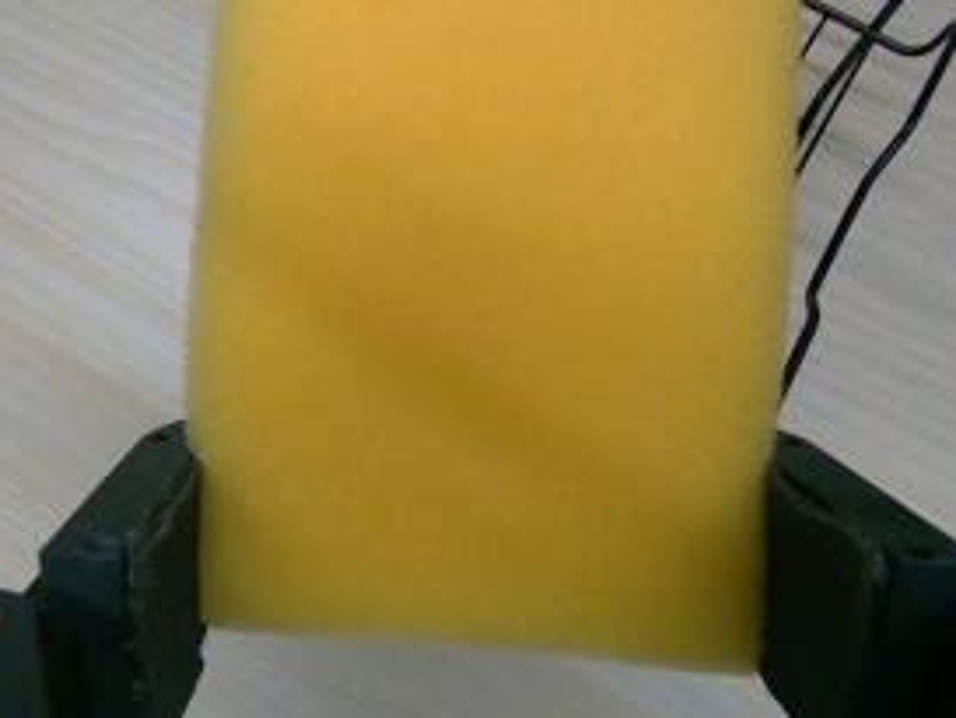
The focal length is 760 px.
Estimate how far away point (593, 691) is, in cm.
21.3
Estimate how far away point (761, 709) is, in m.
0.21
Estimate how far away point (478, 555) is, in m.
0.08
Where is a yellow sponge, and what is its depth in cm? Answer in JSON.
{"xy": [495, 208], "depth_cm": 8.2}
